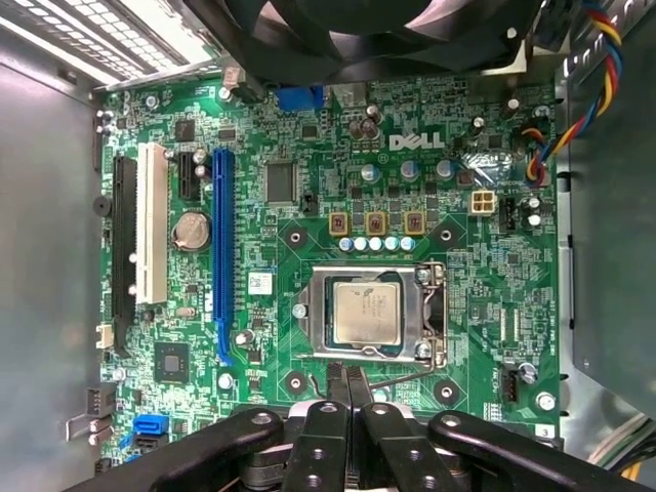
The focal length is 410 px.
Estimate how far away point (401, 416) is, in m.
0.12
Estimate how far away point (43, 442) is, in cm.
20.7
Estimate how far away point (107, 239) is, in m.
0.24
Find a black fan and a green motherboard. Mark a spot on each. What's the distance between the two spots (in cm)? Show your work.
Black fan: at (288, 41), depth ≈ 14.4 cm
Green motherboard: at (359, 217), depth ≈ 20.4 cm
Offset in the image plane ≈ 6.5 cm
Depth offset = 20.4 − 14.4 = 6.0 cm
Straight-line distance = √(offset in the image plane² + depth offset²) = √(6.5² + 6.0²) = 8.8 cm
